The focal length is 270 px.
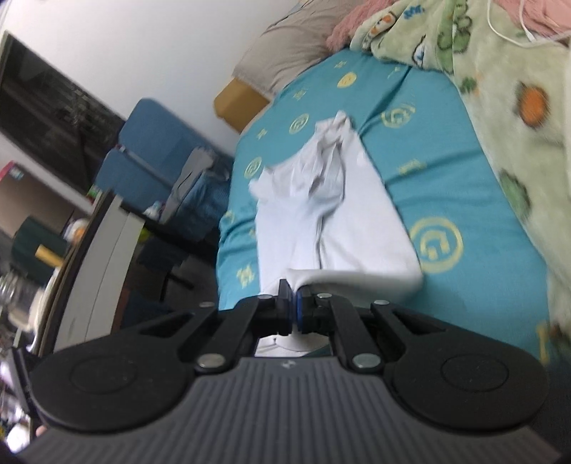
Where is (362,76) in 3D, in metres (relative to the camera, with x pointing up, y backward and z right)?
(0.422, -0.670, 0.210)

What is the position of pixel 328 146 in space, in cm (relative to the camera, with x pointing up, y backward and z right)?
(16.2, -55.1, 8.2)

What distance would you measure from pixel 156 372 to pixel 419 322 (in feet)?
0.250

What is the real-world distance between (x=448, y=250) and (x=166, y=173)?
5.145 ft

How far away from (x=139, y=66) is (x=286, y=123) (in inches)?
37.57

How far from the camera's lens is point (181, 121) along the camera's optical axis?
1335 millimetres

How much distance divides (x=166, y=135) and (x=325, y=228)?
4.210 ft

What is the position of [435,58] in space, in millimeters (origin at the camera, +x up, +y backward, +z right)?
(343, -418, 306)

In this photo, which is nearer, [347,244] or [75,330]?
[347,244]

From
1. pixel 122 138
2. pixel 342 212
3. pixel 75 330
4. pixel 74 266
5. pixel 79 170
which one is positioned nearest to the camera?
pixel 342 212

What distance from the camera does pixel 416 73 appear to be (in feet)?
1.663

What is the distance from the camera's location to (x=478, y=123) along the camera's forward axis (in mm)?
300

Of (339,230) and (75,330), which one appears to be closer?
(339,230)

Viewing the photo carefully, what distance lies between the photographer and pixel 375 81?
1.997 ft

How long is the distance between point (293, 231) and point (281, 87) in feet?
2.463

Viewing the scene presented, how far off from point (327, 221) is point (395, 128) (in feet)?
0.779

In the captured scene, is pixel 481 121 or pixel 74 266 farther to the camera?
pixel 74 266

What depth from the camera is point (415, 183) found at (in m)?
0.377

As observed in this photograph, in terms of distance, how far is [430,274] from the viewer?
0.294 metres

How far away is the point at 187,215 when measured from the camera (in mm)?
1241

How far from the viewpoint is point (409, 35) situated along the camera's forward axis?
0.476 metres

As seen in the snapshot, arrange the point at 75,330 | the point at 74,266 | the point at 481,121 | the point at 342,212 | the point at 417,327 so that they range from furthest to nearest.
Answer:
the point at 74,266 → the point at 75,330 → the point at 342,212 → the point at 481,121 → the point at 417,327

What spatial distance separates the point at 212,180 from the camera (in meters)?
1.200
